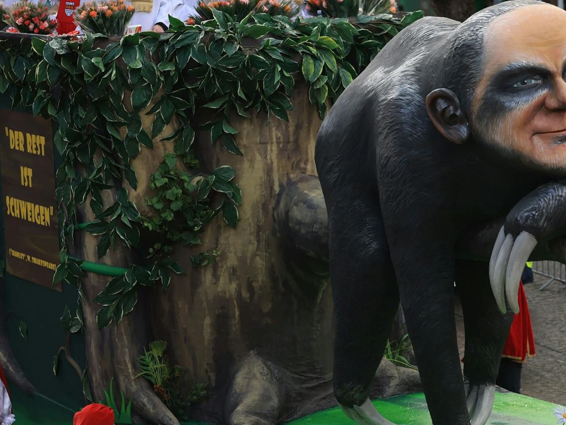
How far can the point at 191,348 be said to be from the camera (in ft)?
22.3

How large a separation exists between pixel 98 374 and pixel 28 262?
113cm

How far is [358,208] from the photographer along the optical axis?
535 cm

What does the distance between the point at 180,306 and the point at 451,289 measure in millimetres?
2126

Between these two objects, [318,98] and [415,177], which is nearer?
[415,177]

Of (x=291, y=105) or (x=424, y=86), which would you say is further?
(x=291, y=105)

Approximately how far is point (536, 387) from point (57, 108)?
4.89 m

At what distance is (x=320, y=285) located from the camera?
673 cm

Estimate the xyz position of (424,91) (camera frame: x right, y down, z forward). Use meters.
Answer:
(0.57, -0.49, 5.02)

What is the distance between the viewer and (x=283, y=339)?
6.76 metres

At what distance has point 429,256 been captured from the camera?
5.01 meters

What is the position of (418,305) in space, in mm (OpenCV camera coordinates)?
(554, 380, 5051)

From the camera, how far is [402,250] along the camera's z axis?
5.07 m

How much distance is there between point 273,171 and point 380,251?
1.53m

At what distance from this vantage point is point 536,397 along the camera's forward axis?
9.64m

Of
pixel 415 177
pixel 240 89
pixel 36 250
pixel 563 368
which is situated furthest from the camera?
pixel 563 368

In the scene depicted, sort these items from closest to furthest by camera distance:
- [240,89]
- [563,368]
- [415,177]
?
1. [415,177]
2. [240,89]
3. [563,368]

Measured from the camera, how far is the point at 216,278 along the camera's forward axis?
672cm

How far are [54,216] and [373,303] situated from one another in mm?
2673

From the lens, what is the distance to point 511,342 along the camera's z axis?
28.8 ft

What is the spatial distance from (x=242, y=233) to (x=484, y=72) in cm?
240

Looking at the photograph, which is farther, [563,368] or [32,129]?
[563,368]

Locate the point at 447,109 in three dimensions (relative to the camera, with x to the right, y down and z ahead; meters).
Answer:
(0.63, -0.39, 4.72)
